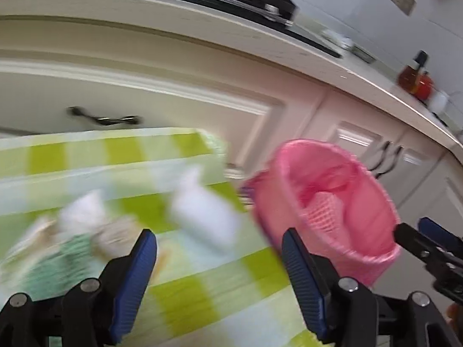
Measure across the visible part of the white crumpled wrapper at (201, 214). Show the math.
Real span: about 5.8 cm
Edge pixels: (183, 229), (223, 198)
Span in the image = sqrt((223 - 183)^2 + (229 - 198)^2) = 51 px
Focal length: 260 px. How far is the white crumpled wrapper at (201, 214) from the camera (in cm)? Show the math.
Depth = focal length * real span / span in the image = 260 * 5.8 / 51 = 29.6 cm
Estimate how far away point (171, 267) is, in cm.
25.7
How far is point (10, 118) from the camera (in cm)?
36.9
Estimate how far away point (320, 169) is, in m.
0.454
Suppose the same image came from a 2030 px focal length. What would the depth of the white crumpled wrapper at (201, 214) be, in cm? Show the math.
Depth = focal length * real span / span in the image = 2030 * 5.8 / 51 = 230.9 cm
